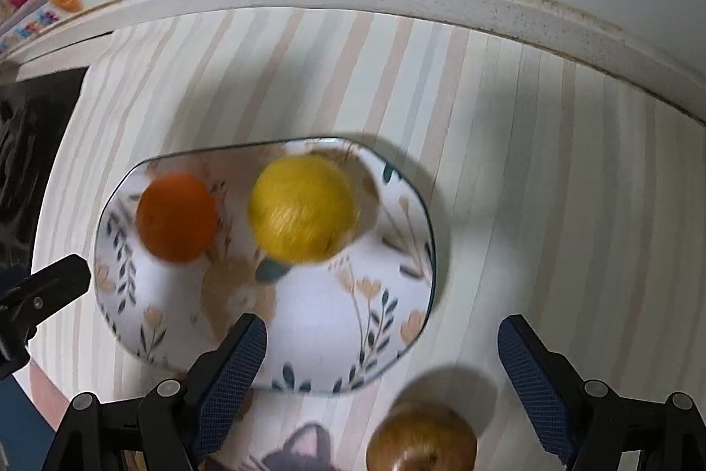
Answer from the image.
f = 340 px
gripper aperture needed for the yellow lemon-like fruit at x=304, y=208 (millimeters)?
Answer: My estimate is 57 millimeters.
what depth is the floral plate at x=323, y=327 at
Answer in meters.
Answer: 0.207 meters or so.
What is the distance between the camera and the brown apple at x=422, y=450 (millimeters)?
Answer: Maybe 148 millimeters.
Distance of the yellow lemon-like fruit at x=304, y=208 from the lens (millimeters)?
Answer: That's 161 millimeters.
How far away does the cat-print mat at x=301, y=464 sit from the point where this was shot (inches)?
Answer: About 7.9 inches.
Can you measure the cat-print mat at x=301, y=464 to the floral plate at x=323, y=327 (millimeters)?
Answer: Close to 114 millimeters.
